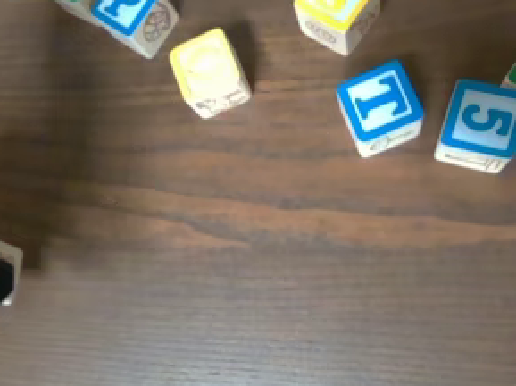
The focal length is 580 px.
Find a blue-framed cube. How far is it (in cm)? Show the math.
Position in the image: (381, 104)
Opposite edges: (346, 125), (416, 93)
Size in pixels = √((416 - 346)² + (125 - 93)²) = 77 px
Physical size ≈ 3.3 cm
Distance = focal length · physical size / size in pixels = 580 · 3.3 / 77 = 24.9 cm
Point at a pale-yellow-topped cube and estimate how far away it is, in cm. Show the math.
Position in the image: (206, 63)
Opposite edges: (180, 87), (237, 62)
Size in pixels = √((237 - 180)² + (87 - 62)²) = 62 px
Physical size ≈ 3.0 cm
Distance = focal length · physical size / size in pixels = 580 · 3.0 / 62 = 28.1 cm
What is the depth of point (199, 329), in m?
0.300
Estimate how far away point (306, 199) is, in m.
0.293
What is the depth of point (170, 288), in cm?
30.7
